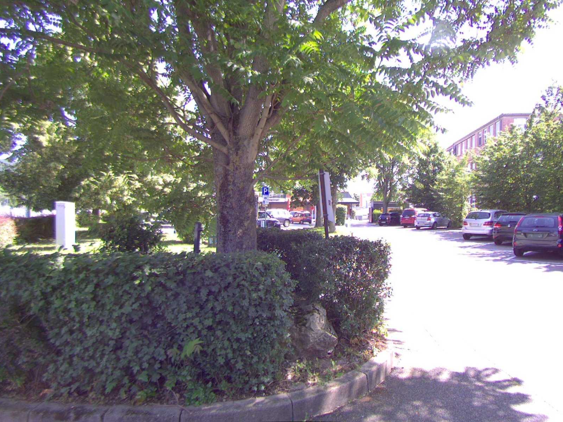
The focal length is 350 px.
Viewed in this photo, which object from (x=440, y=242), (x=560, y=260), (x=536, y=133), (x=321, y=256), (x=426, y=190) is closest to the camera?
(x=321, y=256)

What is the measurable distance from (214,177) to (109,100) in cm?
152

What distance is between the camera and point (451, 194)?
2781 centimetres

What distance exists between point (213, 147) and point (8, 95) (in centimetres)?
223

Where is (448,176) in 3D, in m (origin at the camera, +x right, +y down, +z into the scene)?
(13.75, -2.71, 27.62)

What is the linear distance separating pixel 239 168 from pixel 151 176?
13072 millimetres

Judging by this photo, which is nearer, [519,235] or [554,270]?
[554,270]

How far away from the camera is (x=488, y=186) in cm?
2065

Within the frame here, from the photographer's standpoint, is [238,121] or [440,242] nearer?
[238,121]

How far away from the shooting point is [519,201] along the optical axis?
64.1ft

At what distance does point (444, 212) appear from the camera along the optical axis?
34.2m

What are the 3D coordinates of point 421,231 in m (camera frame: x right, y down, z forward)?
(9.37, 1.32, 22.56)

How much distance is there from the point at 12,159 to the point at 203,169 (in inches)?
494

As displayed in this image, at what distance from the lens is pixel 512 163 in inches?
745

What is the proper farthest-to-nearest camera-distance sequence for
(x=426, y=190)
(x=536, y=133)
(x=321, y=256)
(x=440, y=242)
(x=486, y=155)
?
(x=426, y=190) > (x=486, y=155) > (x=536, y=133) > (x=440, y=242) > (x=321, y=256)

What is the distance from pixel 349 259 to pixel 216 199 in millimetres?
1957

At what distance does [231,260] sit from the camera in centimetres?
460

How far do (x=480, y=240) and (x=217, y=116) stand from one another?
1555 centimetres

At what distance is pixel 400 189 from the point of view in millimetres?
45671

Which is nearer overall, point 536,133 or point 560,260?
point 560,260

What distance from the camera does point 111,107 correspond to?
183 inches

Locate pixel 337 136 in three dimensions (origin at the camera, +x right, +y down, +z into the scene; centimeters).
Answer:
(63, -80, 385)

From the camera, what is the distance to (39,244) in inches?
497
